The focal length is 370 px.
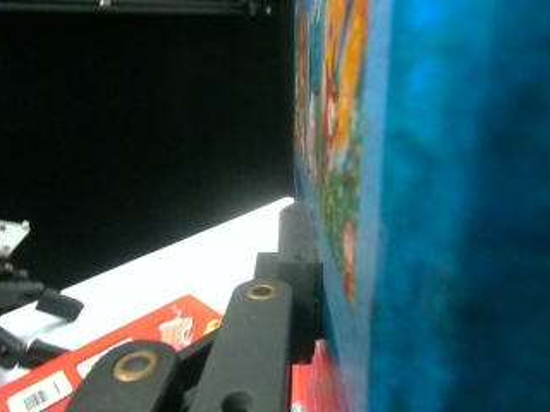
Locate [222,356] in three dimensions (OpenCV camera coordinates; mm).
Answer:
(-9, 26, 64)

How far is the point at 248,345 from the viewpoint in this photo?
0.220 feet

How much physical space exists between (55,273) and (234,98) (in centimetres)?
83.5

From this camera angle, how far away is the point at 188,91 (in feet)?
4.23

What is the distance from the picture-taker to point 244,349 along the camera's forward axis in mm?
66

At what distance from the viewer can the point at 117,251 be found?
1.25 meters

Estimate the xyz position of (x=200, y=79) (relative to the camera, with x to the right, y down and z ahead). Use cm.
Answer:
(-25.8, -43.8, 130.6)

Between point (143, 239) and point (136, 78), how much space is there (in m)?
0.53

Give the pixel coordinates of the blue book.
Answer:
[478, 213]

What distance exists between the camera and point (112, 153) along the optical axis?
117.3 cm

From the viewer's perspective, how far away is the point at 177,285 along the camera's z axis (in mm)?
438

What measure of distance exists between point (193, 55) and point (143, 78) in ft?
0.64

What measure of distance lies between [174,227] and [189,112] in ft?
1.36

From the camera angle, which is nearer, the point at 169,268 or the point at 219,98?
the point at 169,268

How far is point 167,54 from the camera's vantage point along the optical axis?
1.21 metres

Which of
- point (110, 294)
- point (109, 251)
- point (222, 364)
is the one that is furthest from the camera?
point (109, 251)

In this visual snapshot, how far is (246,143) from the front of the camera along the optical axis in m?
1.50

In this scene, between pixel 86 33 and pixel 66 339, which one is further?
pixel 86 33

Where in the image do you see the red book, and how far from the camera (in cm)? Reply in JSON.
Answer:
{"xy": [141, 325], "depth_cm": 33.4}
